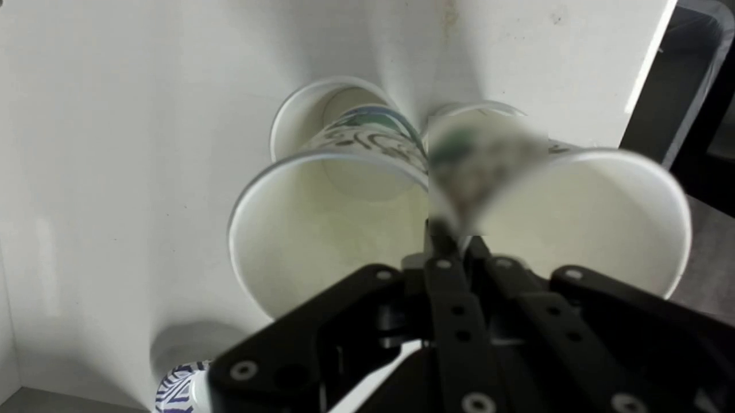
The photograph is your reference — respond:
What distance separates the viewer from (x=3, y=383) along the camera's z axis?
507 millimetres

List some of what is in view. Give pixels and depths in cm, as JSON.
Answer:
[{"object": "held cups", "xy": [310, 241], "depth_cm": 21.5}]

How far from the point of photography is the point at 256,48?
0.371m

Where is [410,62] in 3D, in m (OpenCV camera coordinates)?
(0.035, -0.126, 0.363)

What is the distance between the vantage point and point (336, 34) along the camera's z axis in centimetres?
36.1

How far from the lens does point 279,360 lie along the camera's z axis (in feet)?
0.287

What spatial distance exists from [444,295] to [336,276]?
10.8cm

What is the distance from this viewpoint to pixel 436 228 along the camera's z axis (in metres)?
0.157

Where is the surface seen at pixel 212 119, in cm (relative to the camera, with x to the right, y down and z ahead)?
(-14.8, -8.3, 39.6)

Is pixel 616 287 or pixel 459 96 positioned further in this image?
pixel 459 96

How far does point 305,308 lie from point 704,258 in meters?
1.616

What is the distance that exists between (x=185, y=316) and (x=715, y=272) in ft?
5.105

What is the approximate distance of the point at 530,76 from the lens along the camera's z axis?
359mm

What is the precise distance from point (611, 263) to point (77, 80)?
45.8cm

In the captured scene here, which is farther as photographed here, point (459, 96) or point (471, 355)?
point (459, 96)

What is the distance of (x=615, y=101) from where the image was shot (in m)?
0.360

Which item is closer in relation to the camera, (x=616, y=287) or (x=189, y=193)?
(x=616, y=287)

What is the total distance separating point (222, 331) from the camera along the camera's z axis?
0.475m
